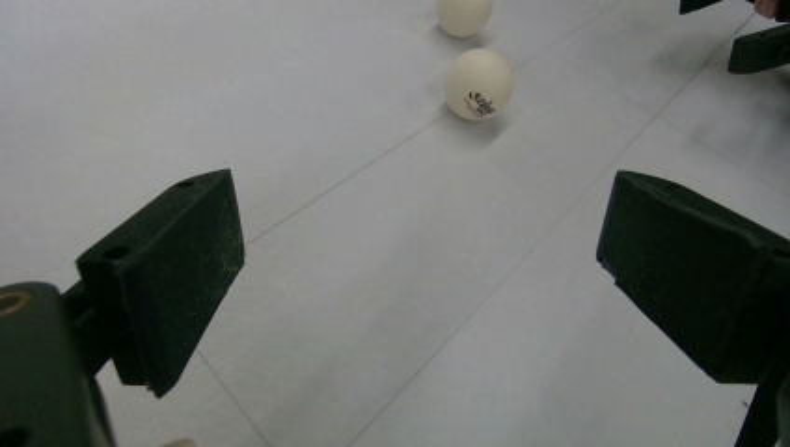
### How wide should I open the fingers to get around the white ball at pixel (477, 79)? Tell me briefly.
Roughly 38 mm.

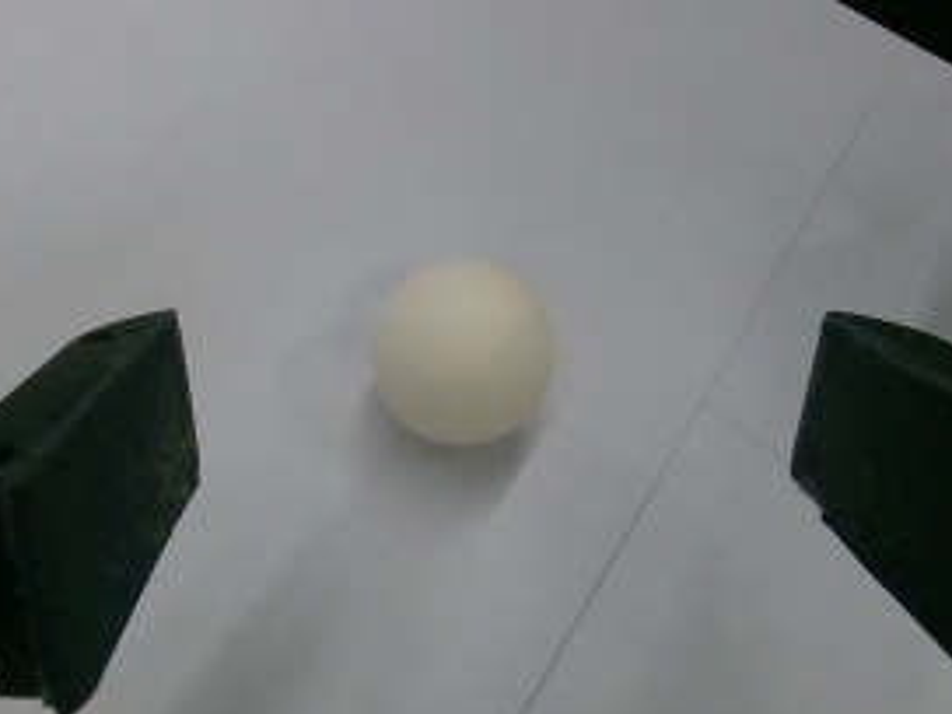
### How wide should I open the fingers to get around the cream ping-pong ball? Tell me briefly.
Roughly 36 mm.

